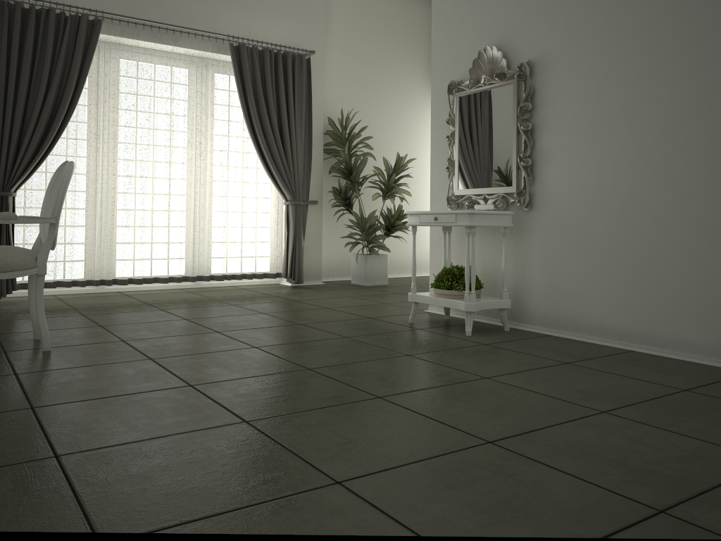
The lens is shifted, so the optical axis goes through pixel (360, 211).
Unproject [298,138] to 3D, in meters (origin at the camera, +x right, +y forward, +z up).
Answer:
(-0.68, 6.87, 0.81)

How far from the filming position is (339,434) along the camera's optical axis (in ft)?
6.85

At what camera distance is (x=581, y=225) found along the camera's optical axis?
12.8ft

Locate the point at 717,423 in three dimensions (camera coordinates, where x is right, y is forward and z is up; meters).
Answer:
(1.30, 2.26, -0.77)

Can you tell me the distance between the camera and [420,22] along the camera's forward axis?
8.58 m

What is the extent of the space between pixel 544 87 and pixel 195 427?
313 cm

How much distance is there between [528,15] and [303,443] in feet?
11.1

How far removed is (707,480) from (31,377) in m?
2.68

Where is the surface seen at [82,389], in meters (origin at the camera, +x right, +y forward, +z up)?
(-1.18, 2.62, -0.75)

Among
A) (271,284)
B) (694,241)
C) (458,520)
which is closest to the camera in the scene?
(458,520)

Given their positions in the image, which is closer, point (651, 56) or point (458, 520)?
point (458, 520)

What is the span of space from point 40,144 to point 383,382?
423 cm

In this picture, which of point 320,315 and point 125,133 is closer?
point 320,315

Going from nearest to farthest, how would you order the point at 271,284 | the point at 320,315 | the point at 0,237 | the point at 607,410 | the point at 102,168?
the point at 607,410 → the point at 320,315 → the point at 0,237 → the point at 102,168 → the point at 271,284

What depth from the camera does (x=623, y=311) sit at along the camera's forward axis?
3.65 metres

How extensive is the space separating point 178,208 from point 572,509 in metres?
5.35

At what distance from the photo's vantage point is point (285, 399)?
98.3 inches

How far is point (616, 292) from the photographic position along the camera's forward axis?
3.69 meters

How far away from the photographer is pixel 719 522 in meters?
1.50

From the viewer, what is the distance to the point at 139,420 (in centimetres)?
221

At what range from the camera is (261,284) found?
710 cm

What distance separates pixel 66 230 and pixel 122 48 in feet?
6.02

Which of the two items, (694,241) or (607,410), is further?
(694,241)
